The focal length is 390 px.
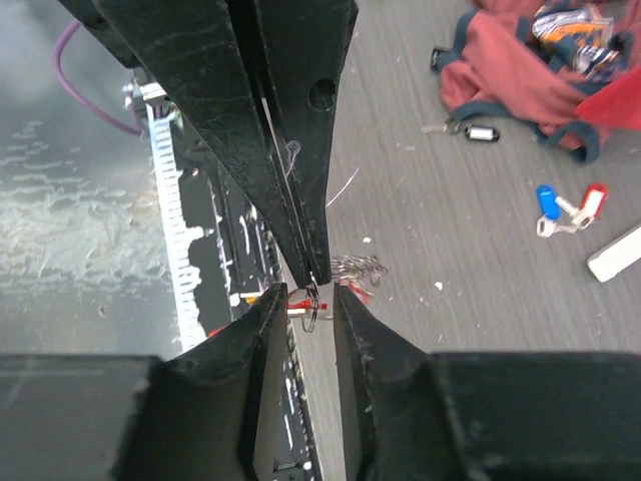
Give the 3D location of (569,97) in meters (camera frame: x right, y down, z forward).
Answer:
(0.305, -0.177, 0.467)

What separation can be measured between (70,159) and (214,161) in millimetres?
196

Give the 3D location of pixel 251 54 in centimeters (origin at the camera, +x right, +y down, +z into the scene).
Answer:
(-1.5, -4.4, 9.1)

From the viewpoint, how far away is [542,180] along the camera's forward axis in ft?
1.675

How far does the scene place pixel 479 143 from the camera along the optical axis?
0.520 metres

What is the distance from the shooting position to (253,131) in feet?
0.347

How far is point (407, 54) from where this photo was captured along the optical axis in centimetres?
54.3

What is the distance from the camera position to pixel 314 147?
0.116 metres

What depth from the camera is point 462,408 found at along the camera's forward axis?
35mm

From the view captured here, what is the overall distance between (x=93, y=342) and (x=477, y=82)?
0.584 meters

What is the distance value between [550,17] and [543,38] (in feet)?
0.088

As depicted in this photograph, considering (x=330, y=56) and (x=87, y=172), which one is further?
(x=87, y=172)

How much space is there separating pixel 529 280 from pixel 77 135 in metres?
0.622

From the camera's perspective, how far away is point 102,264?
49.9 centimetres

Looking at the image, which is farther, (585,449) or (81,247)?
(81,247)

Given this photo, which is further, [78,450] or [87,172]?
[87,172]

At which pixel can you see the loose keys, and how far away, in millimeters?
[563,209], 503 millimeters

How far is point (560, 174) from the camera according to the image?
0.511m
